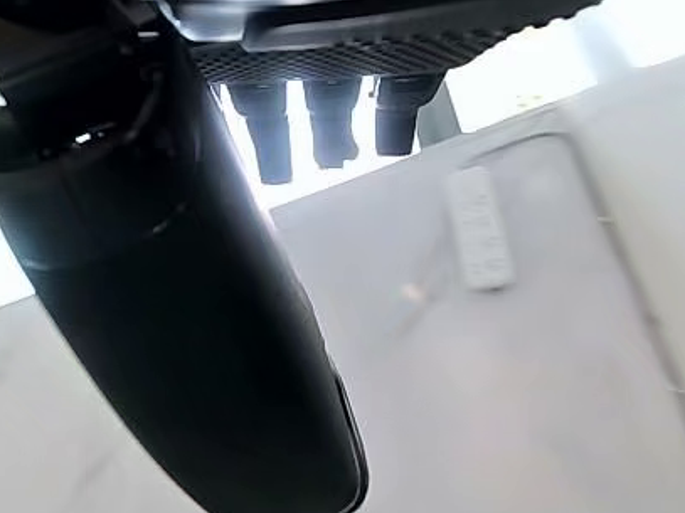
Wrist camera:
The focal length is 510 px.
Where along the depth axis is the surface at 219,172, counting from the camera?
6.5 centimetres

Order the surface at 381,185 and the surface at 184,461 by distance to the camera: which is closest?
The surface at 184,461

Checking: how far is the surface at 593,258 from my camera right now?
75.5 centimetres

